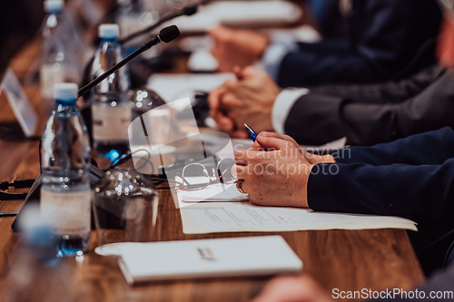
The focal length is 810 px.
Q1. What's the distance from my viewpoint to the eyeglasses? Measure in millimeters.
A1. 1190

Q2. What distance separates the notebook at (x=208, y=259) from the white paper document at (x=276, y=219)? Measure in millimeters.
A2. 170

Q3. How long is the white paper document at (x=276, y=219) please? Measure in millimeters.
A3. 302

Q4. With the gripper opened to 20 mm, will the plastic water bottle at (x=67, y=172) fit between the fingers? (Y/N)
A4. N

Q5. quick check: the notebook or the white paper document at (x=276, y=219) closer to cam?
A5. notebook

